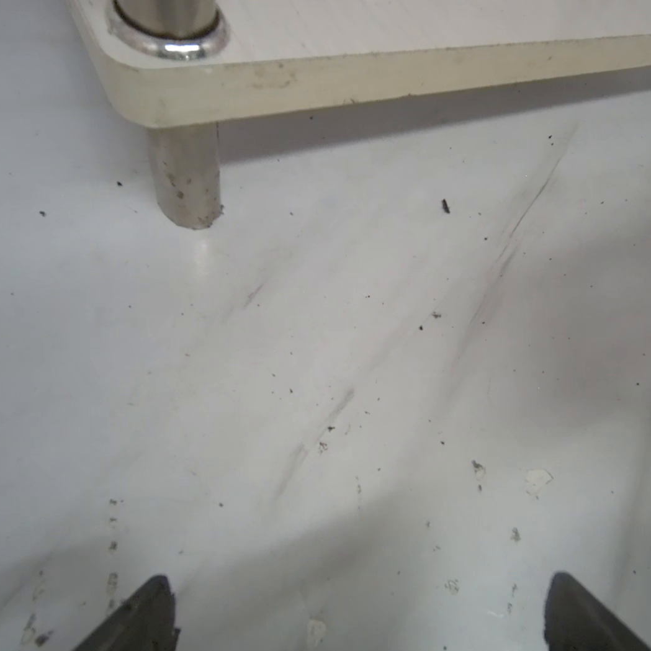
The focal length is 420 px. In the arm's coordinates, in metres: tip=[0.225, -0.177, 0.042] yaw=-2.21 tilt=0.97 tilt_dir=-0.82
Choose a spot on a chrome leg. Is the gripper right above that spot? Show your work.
Chrome leg: at (185, 174)
Spot straight below the gripper: (327, 602)
Gap right in the picture ≈ -0.059 m
Gap up in the picture ≈ 0.124 m
Picture right, in the arm's axes = (cos(yaw), sin(yaw)) = (cos(-2.21), sin(-2.21)) = (-0.597, -0.803)
Picture up, in the arm's axes = (-sin(yaw), cos(yaw)) = (0.803, -0.597)
Move = gap right * picture right + gap up * picture up = -0.059 * (-0.597, -0.803) + 0.124 * (0.803, -0.597) = (0.135, -0.027) m
Goal = tip + move = (0.225, -0.177) + (0.135, -0.027) = (0.360, -0.204) m
Distance to move = sqrt(0.135^2 + (-0.027)^2) = 0.138 m
Lined up (within 0.02 m)? 0.138 >= 0.02, so no
